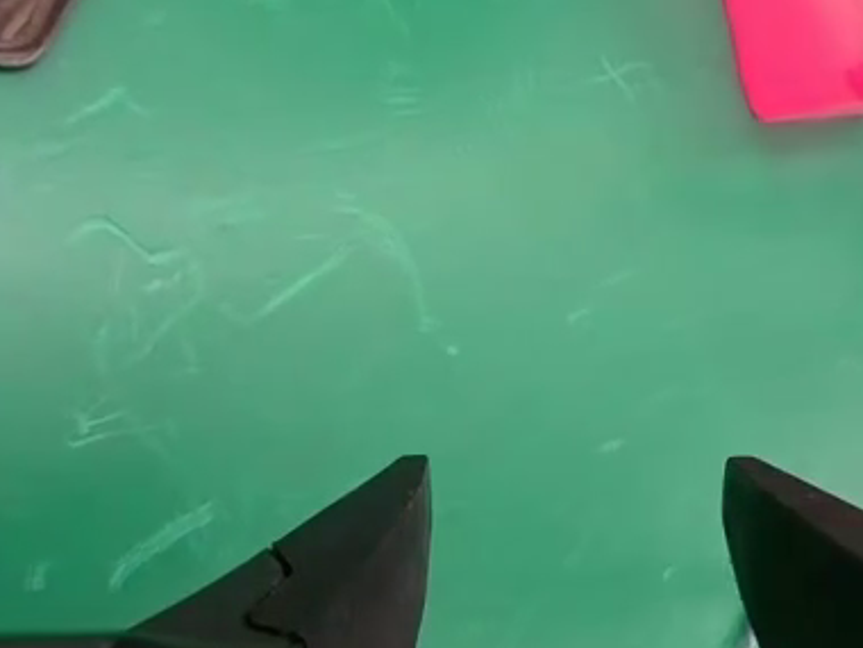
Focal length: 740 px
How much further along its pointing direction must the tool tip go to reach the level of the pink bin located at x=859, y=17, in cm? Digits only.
22.4

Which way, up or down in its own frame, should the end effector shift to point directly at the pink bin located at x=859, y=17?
up

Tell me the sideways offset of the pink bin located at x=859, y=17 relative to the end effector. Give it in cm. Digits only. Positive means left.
-12.8

